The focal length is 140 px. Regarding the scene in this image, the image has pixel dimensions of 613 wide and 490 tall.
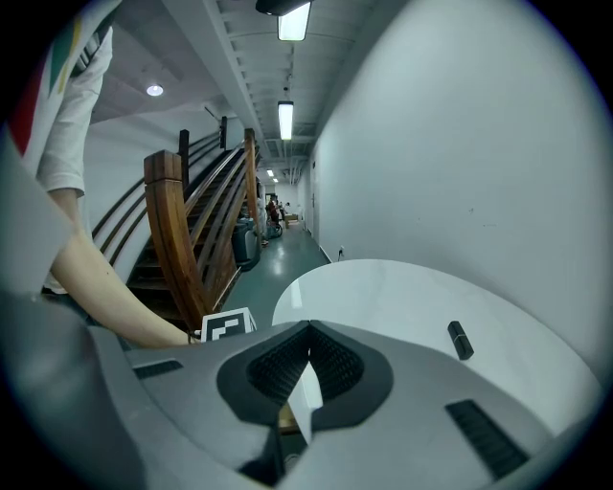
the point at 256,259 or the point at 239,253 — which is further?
the point at 256,259

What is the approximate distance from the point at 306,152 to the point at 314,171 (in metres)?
1.19

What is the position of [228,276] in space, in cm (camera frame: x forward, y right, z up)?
(164.2, -97.5, -34.6)

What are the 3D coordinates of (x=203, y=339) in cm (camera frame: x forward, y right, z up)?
(14.1, -13.0, -11.4)

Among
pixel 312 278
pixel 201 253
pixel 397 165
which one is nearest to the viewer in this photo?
pixel 312 278

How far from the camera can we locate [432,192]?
19.38 inches

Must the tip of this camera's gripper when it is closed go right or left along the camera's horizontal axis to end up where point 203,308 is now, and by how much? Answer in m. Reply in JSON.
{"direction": "left", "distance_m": 0.707}

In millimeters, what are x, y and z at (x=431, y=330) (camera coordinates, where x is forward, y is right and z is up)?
(199, 229, -153)

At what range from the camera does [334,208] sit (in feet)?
6.22

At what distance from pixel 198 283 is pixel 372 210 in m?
1.32

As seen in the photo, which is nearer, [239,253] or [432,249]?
[432,249]

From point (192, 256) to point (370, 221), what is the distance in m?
1.25

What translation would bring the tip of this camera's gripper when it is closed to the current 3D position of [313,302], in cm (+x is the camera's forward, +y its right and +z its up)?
(20.8, 2.0, -7.0)

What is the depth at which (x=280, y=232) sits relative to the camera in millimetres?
4326

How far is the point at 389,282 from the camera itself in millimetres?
369

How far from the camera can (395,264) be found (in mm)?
468

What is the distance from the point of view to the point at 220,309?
1330 millimetres

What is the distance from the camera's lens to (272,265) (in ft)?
7.82

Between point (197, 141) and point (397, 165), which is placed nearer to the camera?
point (397, 165)

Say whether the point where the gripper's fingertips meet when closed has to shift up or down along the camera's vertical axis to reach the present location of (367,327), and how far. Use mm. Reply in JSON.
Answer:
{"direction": "down", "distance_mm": 93}

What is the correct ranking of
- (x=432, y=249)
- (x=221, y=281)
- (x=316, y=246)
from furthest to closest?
(x=316, y=246), (x=221, y=281), (x=432, y=249)

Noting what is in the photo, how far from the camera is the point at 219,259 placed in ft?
4.71

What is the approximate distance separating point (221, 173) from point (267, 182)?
8.406ft

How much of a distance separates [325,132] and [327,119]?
0.725ft

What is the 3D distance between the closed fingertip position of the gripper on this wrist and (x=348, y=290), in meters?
0.28

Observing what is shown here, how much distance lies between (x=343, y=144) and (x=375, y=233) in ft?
3.72

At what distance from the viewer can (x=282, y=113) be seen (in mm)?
1652
